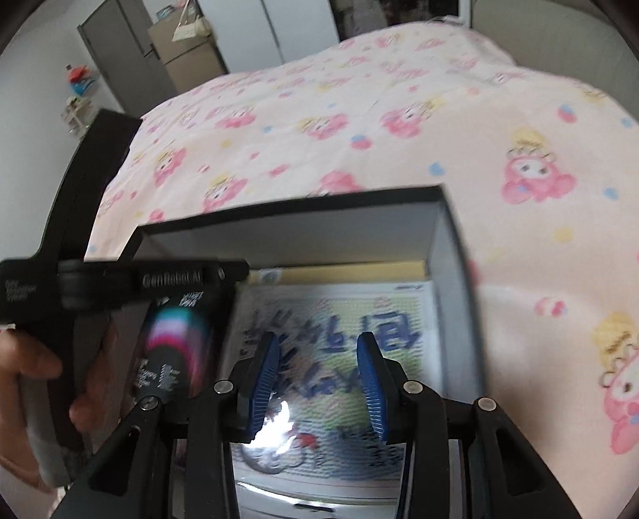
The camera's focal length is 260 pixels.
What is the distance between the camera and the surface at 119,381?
Close to 17.9 cm.
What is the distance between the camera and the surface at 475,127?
Close to 22.9 cm.
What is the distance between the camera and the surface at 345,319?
Close to 19.3 cm.
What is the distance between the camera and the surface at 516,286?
Close to 16.1 cm.
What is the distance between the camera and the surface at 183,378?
Close to 18.2 cm.
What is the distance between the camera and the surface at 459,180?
Close to 23.4 cm.
